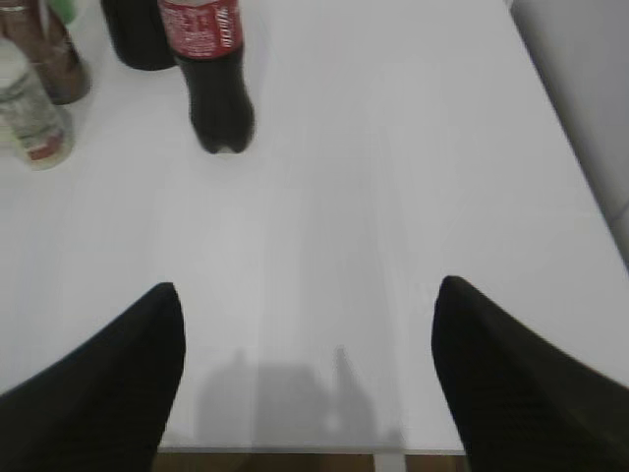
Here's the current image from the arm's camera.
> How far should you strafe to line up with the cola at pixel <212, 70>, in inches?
Left: 2.9 in
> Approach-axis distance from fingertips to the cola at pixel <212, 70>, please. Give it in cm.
30.2 cm
